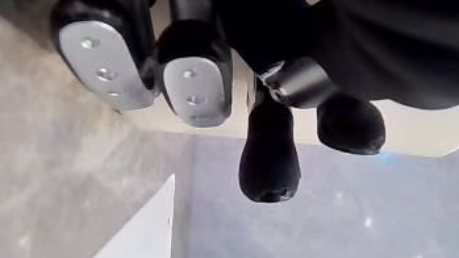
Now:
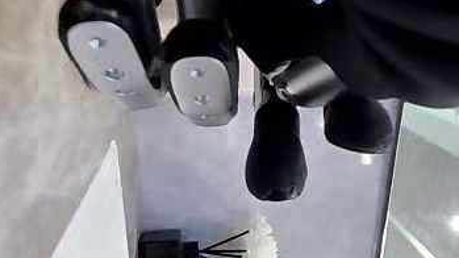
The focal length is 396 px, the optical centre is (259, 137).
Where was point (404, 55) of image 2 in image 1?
on the gripper
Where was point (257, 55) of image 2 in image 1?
on the gripper
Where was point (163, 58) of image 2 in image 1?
on the gripper
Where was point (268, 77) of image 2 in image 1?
on the gripper
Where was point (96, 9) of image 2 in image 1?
on the gripper
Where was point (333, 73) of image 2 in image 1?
on the gripper
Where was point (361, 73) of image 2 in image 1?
on the gripper
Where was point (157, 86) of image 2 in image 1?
on the gripper
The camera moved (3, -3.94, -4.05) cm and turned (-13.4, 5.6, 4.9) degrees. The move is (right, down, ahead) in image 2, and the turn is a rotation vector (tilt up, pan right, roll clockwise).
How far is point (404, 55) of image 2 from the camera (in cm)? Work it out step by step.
Same point in image 1: it moves with the camera, so can't triangulate
Depth ≈ 6.3 cm
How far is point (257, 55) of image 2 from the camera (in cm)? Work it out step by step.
Same point in image 1: it moves with the camera, so can't triangulate
Depth ≈ 9.1 cm
